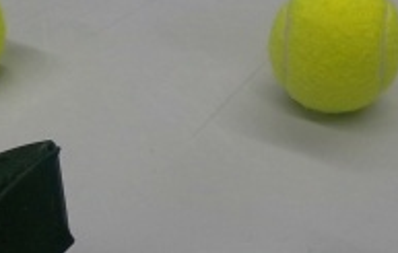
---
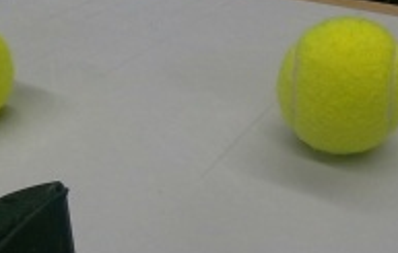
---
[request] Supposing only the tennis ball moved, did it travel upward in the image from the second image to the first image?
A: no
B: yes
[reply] B
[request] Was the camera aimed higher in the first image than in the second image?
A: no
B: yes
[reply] A
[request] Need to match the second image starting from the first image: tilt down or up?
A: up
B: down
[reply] A
